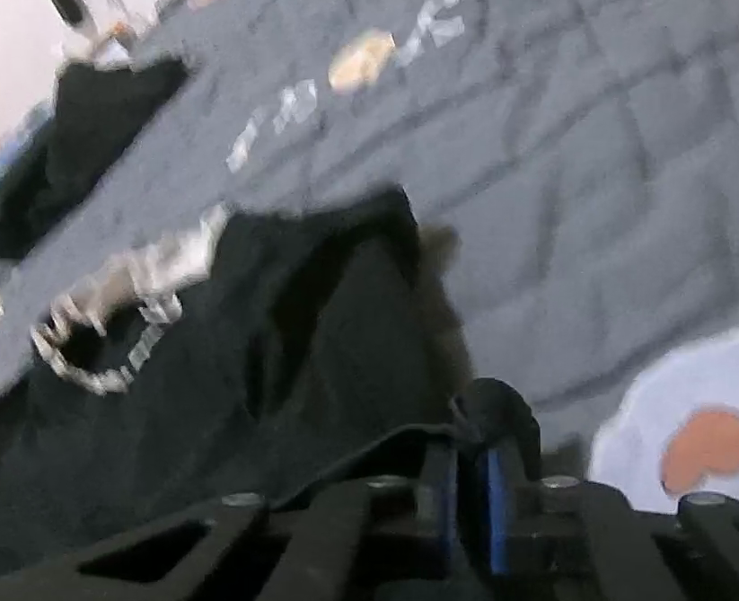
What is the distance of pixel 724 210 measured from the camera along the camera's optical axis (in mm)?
194

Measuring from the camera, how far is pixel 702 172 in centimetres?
21.0

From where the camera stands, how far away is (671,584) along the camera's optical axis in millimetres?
64

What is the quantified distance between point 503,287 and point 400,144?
148 millimetres

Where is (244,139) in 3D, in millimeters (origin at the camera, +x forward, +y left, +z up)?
(501, 98, 123)

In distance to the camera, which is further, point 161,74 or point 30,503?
point 161,74

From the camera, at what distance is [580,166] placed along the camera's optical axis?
0.833 feet

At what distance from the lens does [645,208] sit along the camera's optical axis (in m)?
0.218

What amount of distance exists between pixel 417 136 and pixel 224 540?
0.300m

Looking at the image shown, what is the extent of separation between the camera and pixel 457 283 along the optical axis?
25.6 centimetres

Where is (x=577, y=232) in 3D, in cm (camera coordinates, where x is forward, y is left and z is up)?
(23.2, -7.5, 2.5)

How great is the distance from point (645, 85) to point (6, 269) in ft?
2.460

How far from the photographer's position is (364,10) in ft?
1.838

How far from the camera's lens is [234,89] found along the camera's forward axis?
2.041 ft

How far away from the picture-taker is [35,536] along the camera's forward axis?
285mm

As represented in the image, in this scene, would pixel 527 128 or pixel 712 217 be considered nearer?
pixel 712 217

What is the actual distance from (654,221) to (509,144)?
0.100 meters

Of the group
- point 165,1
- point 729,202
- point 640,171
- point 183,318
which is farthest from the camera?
point 165,1

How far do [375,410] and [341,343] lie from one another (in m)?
0.035

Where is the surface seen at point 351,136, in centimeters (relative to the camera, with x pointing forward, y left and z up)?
(39.7, 1.2, 9.8)

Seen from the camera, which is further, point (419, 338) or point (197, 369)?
point (197, 369)

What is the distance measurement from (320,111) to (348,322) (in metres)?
0.256

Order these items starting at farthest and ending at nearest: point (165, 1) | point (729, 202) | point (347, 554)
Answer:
point (165, 1) > point (729, 202) > point (347, 554)
